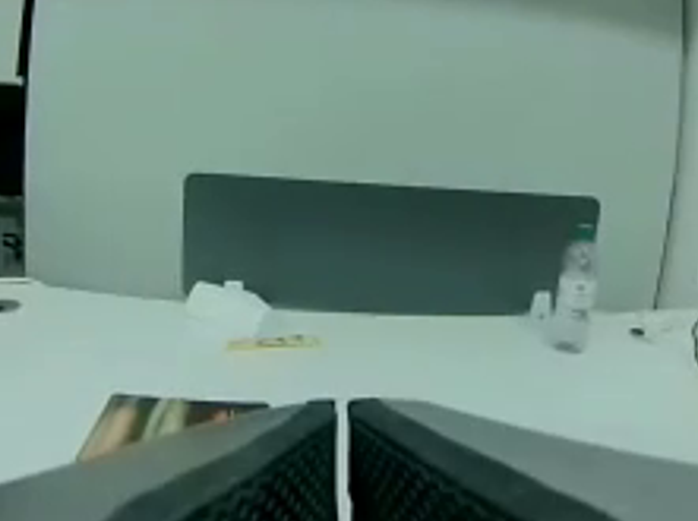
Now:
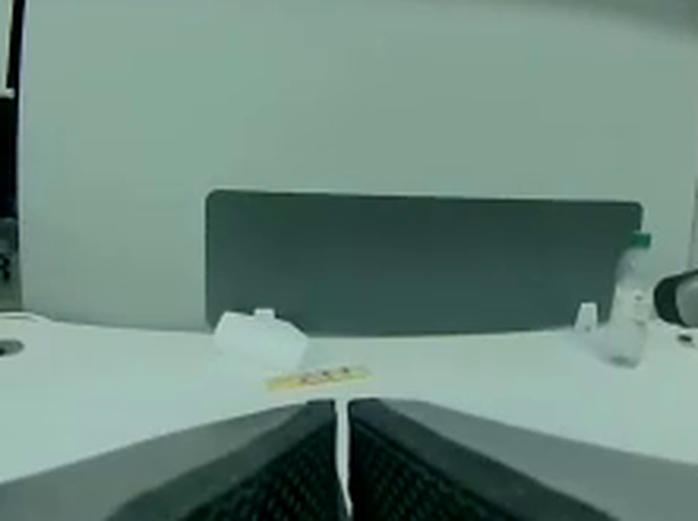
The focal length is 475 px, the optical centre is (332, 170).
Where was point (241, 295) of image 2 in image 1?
[215, 268]
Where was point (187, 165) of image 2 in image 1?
[178, 152]
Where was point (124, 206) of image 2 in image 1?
[121, 187]
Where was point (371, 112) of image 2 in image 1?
[350, 106]
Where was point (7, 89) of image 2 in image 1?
[17, 78]
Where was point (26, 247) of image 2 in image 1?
[31, 222]
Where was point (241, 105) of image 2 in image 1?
[230, 97]
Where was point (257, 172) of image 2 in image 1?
[239, 158]
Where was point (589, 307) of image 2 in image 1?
[543, 295]
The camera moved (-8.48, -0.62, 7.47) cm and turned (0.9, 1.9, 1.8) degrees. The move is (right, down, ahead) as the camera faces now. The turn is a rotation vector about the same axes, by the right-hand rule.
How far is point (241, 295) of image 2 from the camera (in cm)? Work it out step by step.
Match in image 1: (215, 268)
Lens distortion: small
Without the rotation = (215, 268) rotated by (-0.9, -1.9, -1.8) degrees = (201, 281)
Shift in x = 201 - 241 = -40 px
Pixels from centre = 201 - 332 = -131 px
Depth = (focal length * move right - pixels from centre * move ahead) / shift = (475 * (-8.48) - (-131) * 7.47) / (-40) = (-4028 - (-978.57)) / (-40) = -3049.43 / (-40) = 76.2 cm
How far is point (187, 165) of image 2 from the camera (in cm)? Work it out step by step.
Match in image 1: (178, 152)
Lens distortion: small
Without the rotation = (178, 152) rotated by (-0.9, -1.9, -1.8) degrees = (160, 164)
Shift in x = 160 - 187 = -27 px
Pixels from centre = 160 - 332 = -172 px
Depth = (focal length * move right - pixels from centre * move ahead) / shift = (475 * (-8.48) - (-172) * 7.47) / (-27) = (-4028 - (-1284.84)) / (-27) = -2743.16 / (-27) = 101.6 cm
